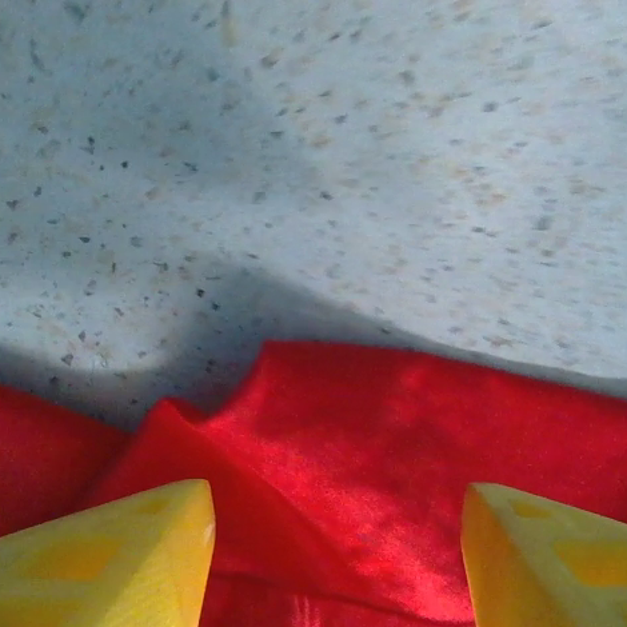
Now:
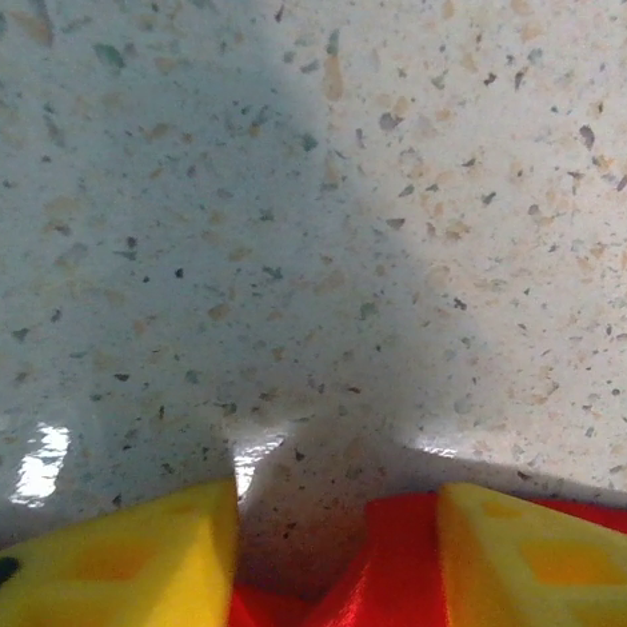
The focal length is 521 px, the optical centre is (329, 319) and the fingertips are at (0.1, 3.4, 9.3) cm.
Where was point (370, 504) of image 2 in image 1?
[266, 344]
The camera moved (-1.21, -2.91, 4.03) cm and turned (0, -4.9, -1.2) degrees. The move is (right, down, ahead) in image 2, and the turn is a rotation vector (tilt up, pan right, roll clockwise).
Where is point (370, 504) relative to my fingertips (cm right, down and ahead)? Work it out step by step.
In image 1: (266, 344)
Lens distortion: small
With the camera's turn undone = (266, 344) rotated by (0, 4.9, 1.2) degrees = (310, 343)
Disparity in y = 343 - 504 = -161 px
Pixels from centre = 343 - 319 = 24 px
Depth = (focal length * move down - pixels from centre * move ahead) / disparity = (521 * (-2.91) - 24 * 4.03) / (-161) = (-1516.11 - 96.72) / (-161) = -1612.83 / (-161) = 10.0 cm
Right of the camera = (x - centre x) * depth / focal length = (370 - 329) * 10.0 / 521 = 0.8 cm
Down from the camera = (y - centre y) * depth / focal length = (504 - 319) * 10.0 / 521 = 3.6 cm
From the fingertips = (right, down, depth) - fingertips = (0.8, 3.6, 10.0) - (0.1, 3.4, 9.3) = (0.7, 0.2, 0.7) cm
Would closing now pinch that exact spot? maybe
